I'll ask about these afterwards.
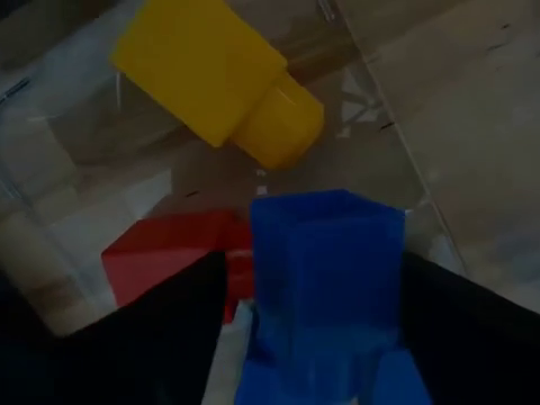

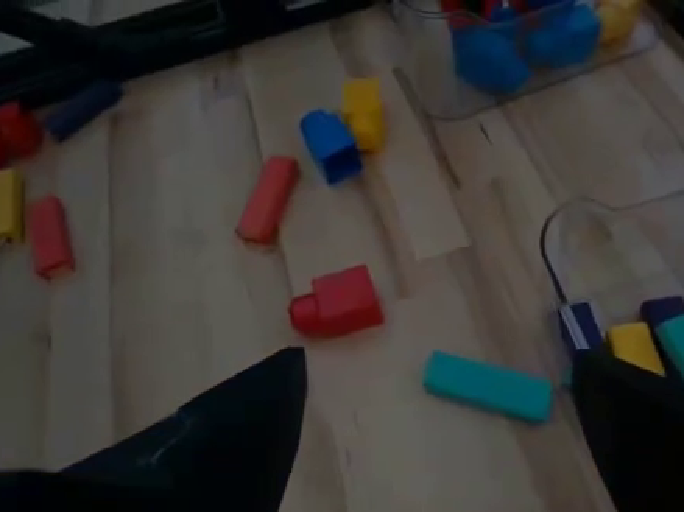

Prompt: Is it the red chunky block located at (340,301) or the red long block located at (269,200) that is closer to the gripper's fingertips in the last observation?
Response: The red chunky block

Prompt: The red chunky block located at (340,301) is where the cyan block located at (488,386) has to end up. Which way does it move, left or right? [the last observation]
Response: Left

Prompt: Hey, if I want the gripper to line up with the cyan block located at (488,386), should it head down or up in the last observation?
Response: Down

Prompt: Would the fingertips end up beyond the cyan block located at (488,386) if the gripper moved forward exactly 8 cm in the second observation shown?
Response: No

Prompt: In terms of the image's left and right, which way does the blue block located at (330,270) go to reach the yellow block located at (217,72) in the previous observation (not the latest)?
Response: Left

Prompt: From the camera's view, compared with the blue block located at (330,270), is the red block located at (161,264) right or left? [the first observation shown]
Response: Left

